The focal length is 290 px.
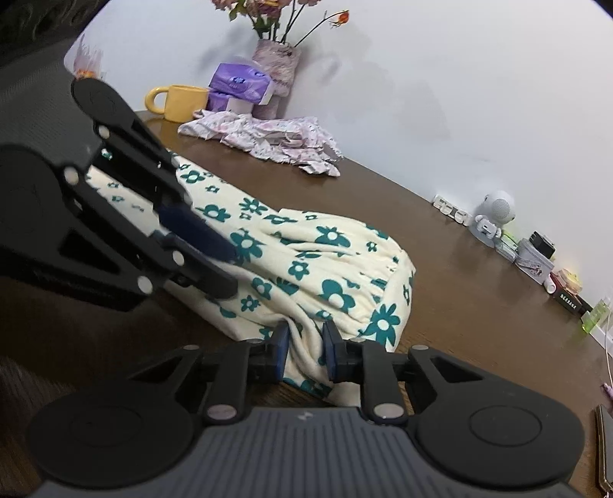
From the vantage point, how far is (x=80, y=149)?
0.088 meters

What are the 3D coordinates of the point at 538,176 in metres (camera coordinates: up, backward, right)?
(0.211, -0.522, 0.580)

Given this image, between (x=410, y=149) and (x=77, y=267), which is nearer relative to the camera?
(x=77, y=267)

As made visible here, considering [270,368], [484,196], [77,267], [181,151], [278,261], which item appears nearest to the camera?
[77,267]

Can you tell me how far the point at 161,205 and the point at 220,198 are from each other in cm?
15.1

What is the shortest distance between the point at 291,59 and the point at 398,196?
1.495 ft

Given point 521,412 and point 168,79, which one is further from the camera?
point 168,79

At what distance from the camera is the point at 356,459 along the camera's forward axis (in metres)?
0.041

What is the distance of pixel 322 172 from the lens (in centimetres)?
48.0

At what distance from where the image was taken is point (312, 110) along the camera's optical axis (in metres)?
0.733

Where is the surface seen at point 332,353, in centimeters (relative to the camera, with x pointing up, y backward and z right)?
(-3.6, -10.6, 1.0)

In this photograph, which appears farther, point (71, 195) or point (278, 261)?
point (278, 261)

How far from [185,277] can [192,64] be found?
110.3cm

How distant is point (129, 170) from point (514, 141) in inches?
30.09

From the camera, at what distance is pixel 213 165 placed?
0.382 metres

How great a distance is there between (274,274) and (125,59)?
1.608 m

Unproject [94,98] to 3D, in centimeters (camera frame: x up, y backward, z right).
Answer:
(8.8, -10.5, -11.5)

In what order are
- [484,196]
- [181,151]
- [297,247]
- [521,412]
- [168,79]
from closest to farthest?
[521,412] < [297,247] < [181,151] < [484,196] < [168,79]

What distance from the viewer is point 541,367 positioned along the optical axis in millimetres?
259

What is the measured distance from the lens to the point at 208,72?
82.8 centimetres

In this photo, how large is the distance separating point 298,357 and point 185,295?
0.085 m

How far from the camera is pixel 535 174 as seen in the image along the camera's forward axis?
0.524 m

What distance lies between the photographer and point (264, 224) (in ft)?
0.797
